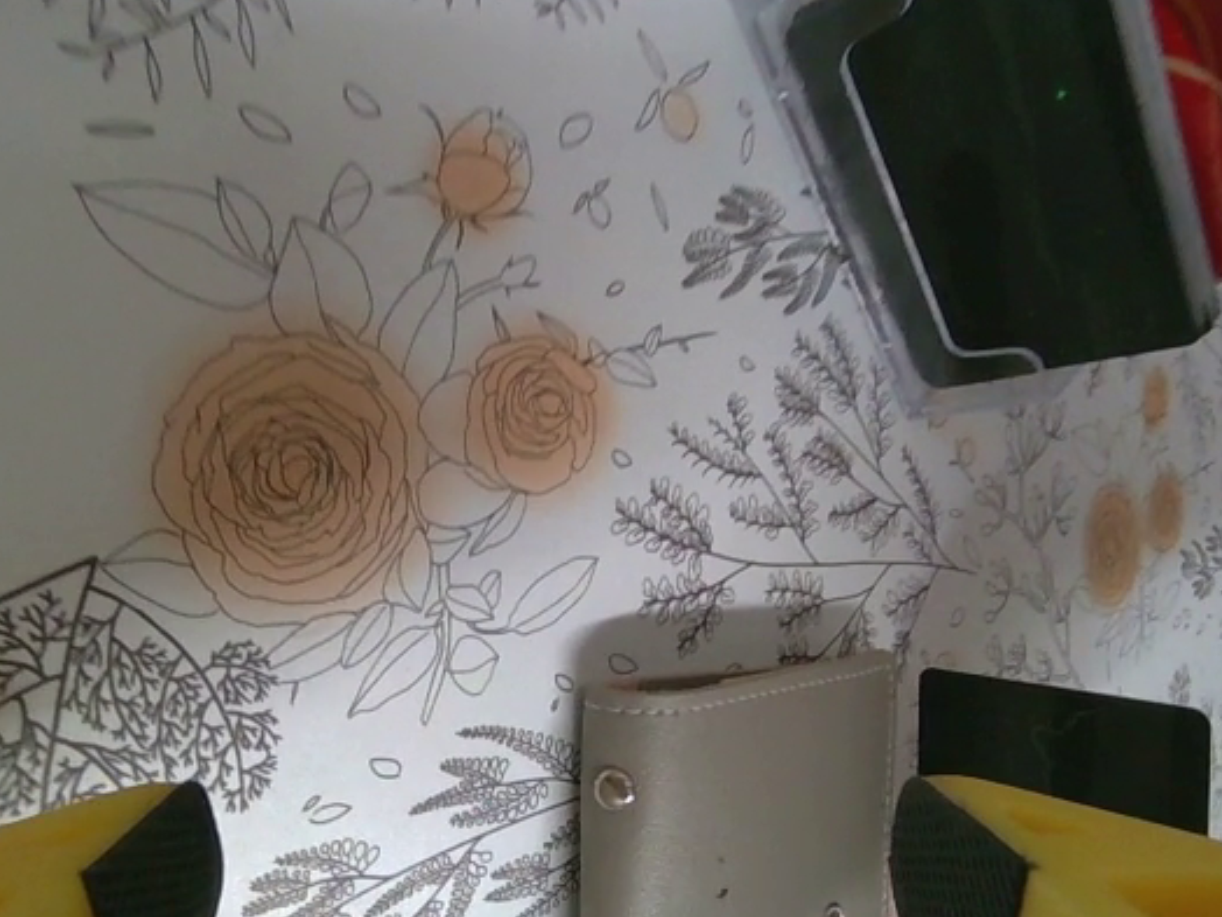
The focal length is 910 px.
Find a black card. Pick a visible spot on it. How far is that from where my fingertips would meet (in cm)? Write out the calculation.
Where the fingertips would meet: pixel (554, 821), depth ≈ 9.4 cm
Black card: pixel (1066, 745), depth ≈ 17.8 cm
Forward = object depth − fingertip depth = 17.8 − 9.4 = 8.4 cm
Right of the fingertips ≈ 10.3 cm
Down from the fingertips ≈ 1.6 cm
Total distance = √(forward² + right² + down²) = √(8.4² + 10.3² + 1.6²) = 13.4 cm
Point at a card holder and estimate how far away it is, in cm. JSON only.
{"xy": [740, 850], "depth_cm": 16.0}
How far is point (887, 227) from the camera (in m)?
0.19
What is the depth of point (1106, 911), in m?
0.06
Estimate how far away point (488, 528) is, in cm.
14.7
